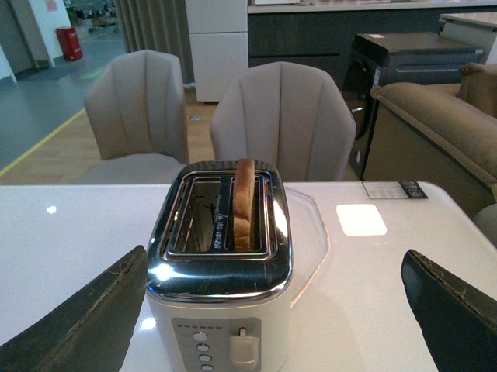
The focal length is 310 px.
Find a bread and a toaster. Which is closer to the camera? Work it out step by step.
Bread: pixel (245, 201), depth ≈ 33.0 cm
Toaster: pixel (222, 309), depth ≈ 27.4 cm
Comparison: 27.4 < 33.0
Closer: toaster
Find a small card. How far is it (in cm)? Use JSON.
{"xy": [396, 189], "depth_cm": 72.8}
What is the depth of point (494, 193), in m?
0.960
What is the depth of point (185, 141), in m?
1.421
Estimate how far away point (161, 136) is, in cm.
144.9
